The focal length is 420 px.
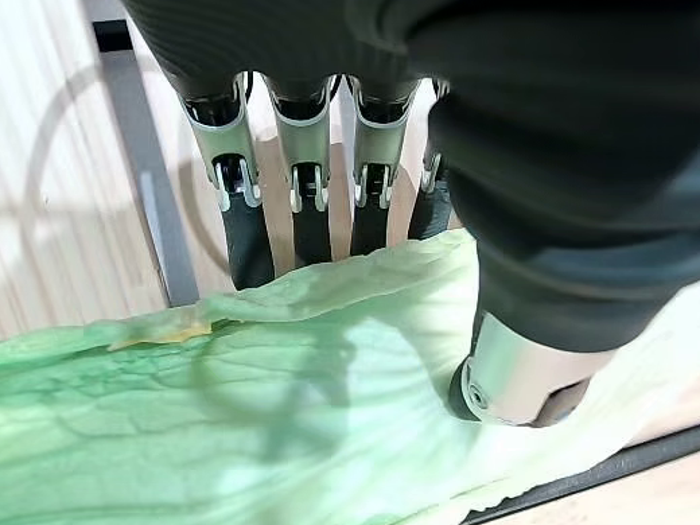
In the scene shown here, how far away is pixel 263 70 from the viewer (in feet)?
0.272

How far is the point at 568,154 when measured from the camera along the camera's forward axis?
0.053 meters

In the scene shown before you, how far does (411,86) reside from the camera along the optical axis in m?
0.127

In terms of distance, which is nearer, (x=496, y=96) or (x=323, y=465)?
(x=496, y=96)

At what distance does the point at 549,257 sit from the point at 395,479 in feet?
0.300

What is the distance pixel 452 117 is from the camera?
2.48 inches

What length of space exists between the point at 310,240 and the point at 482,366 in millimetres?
88

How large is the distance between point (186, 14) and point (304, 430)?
107 millimetres

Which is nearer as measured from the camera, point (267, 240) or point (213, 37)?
point (213, 37)

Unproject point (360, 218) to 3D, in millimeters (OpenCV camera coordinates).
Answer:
(4, -16, 161)

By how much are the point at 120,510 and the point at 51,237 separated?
10.4 centimetres

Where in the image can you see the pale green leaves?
(237, 412)

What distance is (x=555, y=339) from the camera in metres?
0.076

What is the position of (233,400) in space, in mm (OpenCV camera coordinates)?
(-37, 44, 129)

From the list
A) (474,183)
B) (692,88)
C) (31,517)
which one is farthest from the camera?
(31,517)

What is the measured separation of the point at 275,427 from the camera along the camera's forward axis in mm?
126

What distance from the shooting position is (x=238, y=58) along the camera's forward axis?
3.17 inches

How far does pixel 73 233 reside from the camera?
0.162 meters
